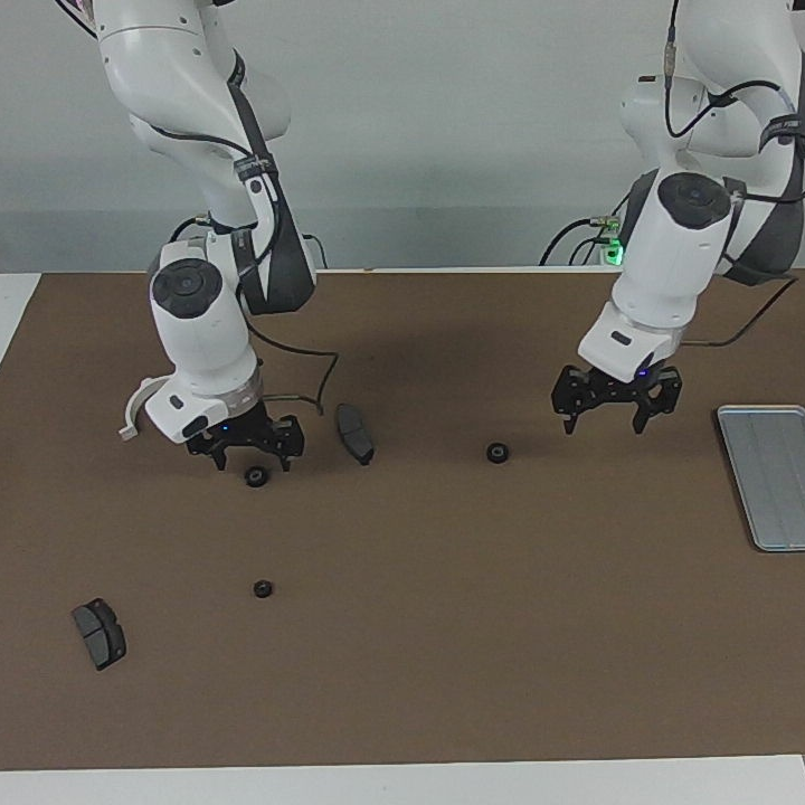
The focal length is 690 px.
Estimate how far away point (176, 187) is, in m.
1.80
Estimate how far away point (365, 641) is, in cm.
85.8
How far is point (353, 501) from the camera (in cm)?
97.1
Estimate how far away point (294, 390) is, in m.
1.09
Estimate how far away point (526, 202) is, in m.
1.91
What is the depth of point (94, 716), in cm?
80.2
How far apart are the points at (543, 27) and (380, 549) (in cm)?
121.6
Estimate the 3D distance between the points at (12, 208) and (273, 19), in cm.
91.9
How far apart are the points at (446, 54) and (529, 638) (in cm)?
129.7
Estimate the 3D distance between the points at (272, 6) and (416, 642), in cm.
133.3
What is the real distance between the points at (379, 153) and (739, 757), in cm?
151.9
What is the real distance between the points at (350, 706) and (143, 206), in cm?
154.7
